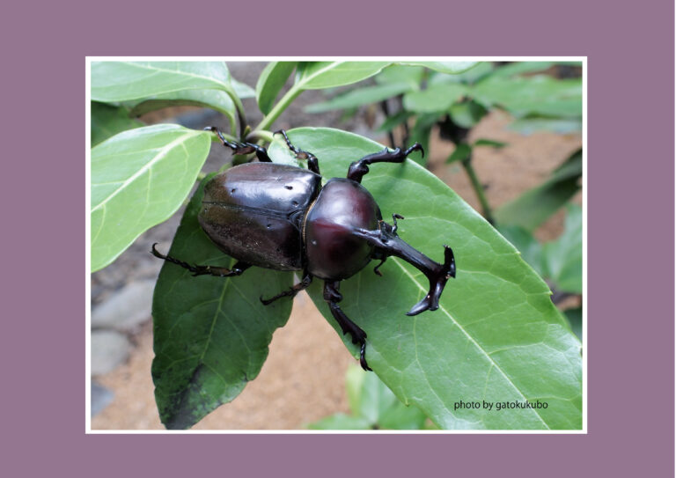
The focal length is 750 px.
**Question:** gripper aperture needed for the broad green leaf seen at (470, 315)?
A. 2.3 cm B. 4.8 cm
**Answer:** B

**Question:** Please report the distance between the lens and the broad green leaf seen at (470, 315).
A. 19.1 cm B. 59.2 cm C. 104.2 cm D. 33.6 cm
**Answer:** A

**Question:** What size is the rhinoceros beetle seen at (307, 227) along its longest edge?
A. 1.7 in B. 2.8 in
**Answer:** B

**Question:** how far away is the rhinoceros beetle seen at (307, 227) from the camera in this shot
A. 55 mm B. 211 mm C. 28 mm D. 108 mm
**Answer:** B

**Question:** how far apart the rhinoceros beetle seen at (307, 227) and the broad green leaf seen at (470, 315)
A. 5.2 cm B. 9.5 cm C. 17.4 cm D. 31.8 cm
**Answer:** A

